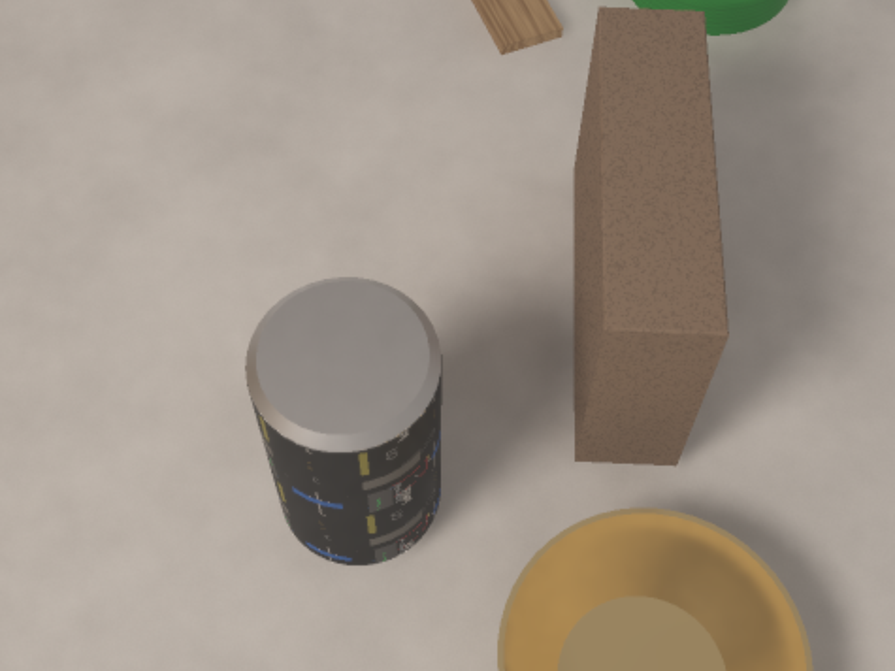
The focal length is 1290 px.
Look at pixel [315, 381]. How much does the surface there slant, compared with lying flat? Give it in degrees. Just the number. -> 0
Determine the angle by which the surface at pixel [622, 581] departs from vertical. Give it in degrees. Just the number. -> 41
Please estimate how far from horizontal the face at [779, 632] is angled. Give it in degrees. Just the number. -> 61
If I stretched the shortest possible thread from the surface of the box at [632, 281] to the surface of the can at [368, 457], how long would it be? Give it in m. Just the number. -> 0.06
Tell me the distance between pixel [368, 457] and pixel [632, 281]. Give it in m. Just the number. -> 0.11
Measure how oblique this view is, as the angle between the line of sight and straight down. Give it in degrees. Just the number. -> 28
